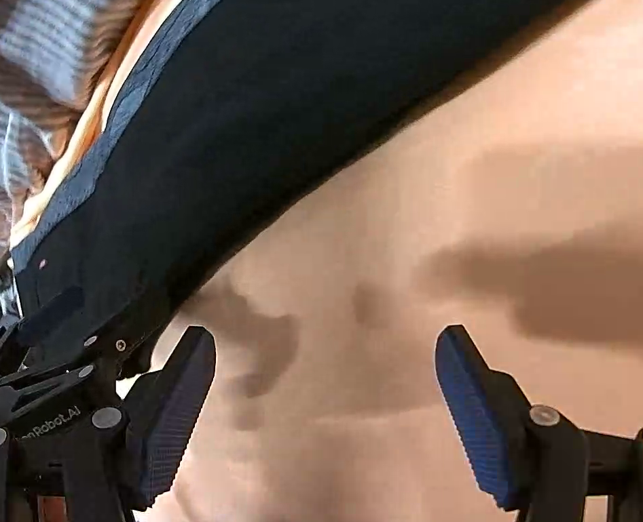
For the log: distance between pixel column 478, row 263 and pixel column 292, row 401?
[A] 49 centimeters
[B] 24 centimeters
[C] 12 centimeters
C
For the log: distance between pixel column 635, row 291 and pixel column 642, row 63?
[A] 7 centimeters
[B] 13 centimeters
A
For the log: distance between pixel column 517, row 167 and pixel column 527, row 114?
2 centimeters
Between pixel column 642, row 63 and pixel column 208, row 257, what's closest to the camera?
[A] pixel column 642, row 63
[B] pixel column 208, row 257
A
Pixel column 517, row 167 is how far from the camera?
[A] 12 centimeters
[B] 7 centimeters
A
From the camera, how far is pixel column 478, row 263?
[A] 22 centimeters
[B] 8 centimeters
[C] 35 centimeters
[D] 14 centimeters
D
